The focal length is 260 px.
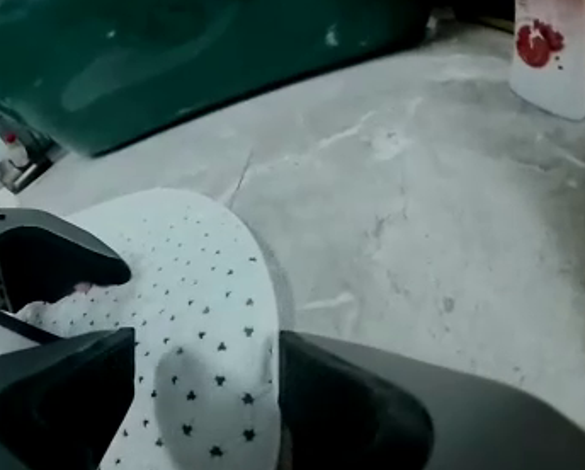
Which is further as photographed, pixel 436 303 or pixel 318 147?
pixel 318 147

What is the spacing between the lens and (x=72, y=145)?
1.162ft

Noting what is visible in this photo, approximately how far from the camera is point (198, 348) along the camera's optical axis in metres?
0.103

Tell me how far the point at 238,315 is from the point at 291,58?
0.328 m

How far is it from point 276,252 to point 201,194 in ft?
0.279

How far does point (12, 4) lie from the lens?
0.402 feet

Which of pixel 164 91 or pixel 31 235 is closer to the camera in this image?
pixel 31 235

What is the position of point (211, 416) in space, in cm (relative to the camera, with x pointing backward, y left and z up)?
(-8.7, 2.6, -7.1)

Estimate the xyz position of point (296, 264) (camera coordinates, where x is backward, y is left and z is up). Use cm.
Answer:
(-14.0, -0.2, -1.6)

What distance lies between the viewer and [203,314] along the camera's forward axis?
13.2cm

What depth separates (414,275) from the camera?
12.2 cm

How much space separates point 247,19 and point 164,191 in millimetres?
237

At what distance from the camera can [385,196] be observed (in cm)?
15.8

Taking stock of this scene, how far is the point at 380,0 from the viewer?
256 mm

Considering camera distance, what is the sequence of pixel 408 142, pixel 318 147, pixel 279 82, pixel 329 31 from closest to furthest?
pixel 408 142, pixel 318 147, pixel 329 31, pixel 279 82

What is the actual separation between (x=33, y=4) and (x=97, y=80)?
0.147m

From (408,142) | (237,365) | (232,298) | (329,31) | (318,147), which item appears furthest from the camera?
(329,31)

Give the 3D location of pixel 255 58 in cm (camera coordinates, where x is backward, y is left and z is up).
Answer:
(-29.5, 3.6, 23.1)

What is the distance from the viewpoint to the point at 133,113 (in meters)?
0.324

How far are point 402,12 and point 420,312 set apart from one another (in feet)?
1.217

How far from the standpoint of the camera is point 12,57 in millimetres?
178

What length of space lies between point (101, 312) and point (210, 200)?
11.3 centimetres
